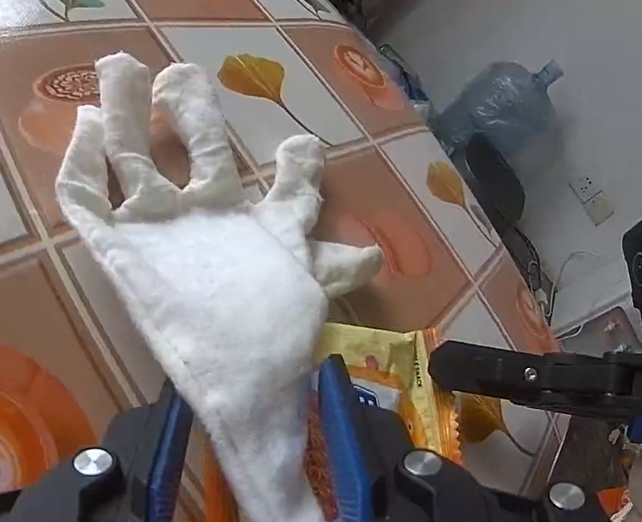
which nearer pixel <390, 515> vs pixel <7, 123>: Pixel <390, 515>
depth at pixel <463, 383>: 6.6 inches
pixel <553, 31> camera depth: 51.7 inches
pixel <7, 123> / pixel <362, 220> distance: 6.4 inches
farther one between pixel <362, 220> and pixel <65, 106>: Pixel <362, 220>
